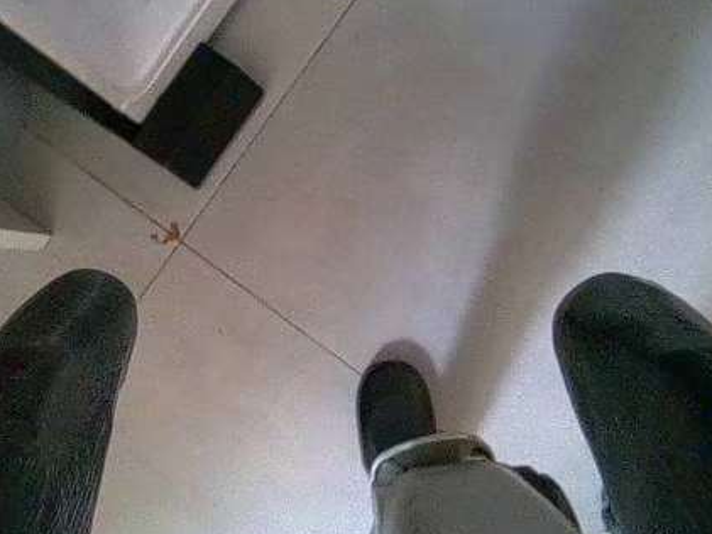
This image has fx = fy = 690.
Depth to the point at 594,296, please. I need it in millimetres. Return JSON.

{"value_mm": 101}

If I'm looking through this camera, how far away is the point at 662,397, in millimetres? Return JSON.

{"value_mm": 79}

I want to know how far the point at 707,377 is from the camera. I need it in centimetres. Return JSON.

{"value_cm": 7.5}

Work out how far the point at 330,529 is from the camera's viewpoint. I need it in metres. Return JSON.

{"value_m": 0.643}

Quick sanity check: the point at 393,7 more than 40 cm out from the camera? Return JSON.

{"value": true}

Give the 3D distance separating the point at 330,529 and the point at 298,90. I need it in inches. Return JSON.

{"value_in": 16.3}

